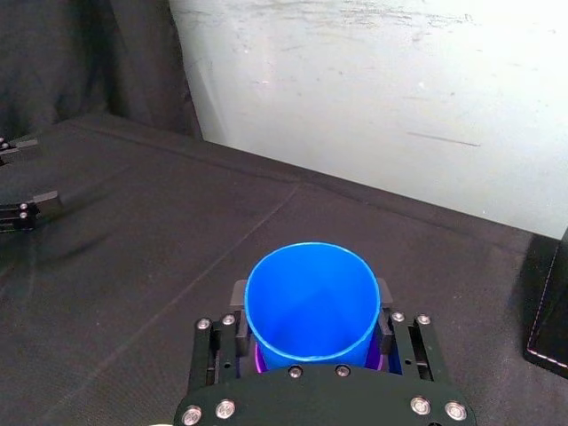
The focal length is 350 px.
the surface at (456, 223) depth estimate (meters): 0.360
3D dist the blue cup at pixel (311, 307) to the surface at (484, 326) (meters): 0.157
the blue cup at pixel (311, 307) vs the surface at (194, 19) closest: blue cup at pixel (311, 307)
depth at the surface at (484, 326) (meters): 0.266
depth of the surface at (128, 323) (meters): 0.299
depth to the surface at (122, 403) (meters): 0.244
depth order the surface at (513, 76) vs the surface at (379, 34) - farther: surface at (379, 34)
